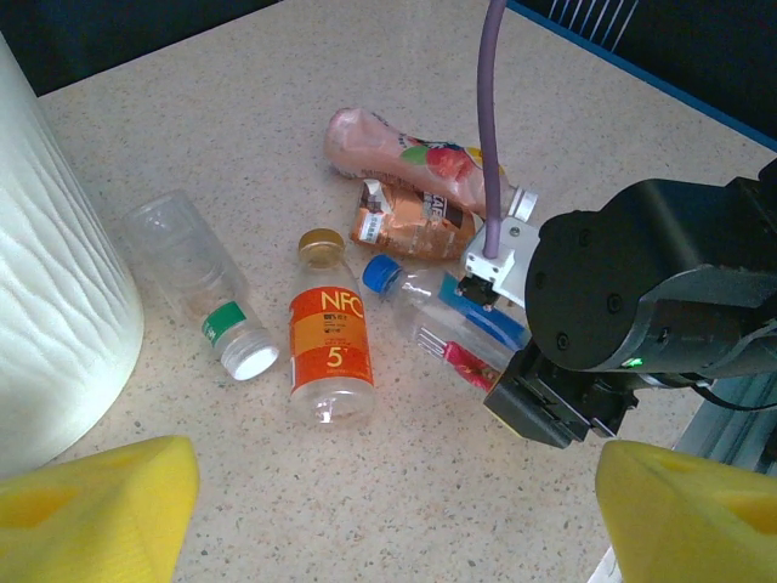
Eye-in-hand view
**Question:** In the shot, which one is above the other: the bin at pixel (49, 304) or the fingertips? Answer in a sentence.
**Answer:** The bin at pixel (49, 304) appears above the fingertips in the shot.

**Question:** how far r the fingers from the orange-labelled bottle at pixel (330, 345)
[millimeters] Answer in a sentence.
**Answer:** I estimate 230 millimetres.

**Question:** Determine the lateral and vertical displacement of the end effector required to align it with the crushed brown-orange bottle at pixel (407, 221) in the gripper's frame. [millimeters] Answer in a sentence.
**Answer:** Move 9 millimetres to the right and 56 millimetres down.

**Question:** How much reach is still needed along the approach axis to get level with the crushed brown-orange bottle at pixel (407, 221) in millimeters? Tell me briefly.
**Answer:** About 312 millimetres, forward only.

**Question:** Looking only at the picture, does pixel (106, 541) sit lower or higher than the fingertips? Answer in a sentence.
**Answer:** Pixel (106, 541) is lower in the picture.

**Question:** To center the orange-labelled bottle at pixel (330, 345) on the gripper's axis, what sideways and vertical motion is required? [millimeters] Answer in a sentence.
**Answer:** To line the gripper up with the orange-labelled bottle at pixel (330, 345) in its own frame, it should move 44 millimetres to the left and 105 millimetres down.

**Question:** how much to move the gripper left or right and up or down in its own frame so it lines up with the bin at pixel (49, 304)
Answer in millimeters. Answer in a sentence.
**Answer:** The alignment correction needed for the bin at pixel (49, 304) in the tool frame is 188 millimetres to the left and 48 millimetres down.

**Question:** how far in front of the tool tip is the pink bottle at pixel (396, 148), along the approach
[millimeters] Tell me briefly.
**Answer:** 378 millimetres in the pointing direction.

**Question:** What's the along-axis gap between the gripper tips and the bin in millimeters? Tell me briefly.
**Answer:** Approx. 151 millimetres.

